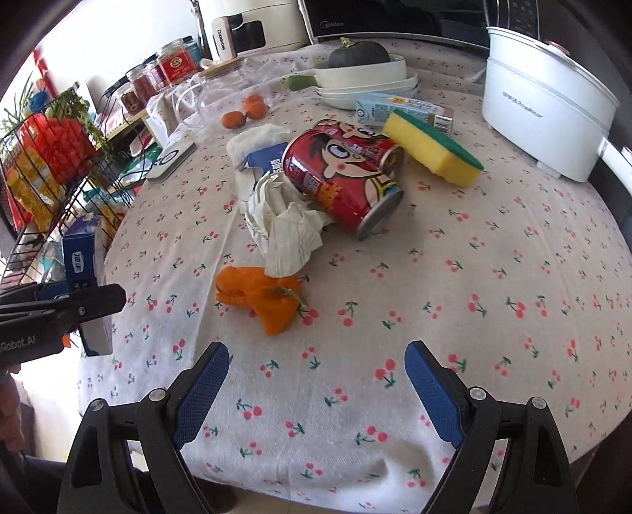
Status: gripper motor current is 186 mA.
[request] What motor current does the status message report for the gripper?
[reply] The reported gripper motor current is 186 mA.
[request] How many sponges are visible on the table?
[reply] One sponge
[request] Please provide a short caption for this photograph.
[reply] Assorted kitchen items rest on a table covered with a cherry-patterned cloth.
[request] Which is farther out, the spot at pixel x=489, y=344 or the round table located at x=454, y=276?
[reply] round table located at x=454, y=276
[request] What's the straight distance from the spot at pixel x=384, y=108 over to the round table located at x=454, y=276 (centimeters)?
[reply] 21.8
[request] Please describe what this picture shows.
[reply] Black gripper jaws with blue pads face a table with a cherry-print cloth, on which there are red cans, an orange pepper, a sponge, a crumpled white item, stacked bowls, a glass jug and a white electric pot, with a wire basket to the left.
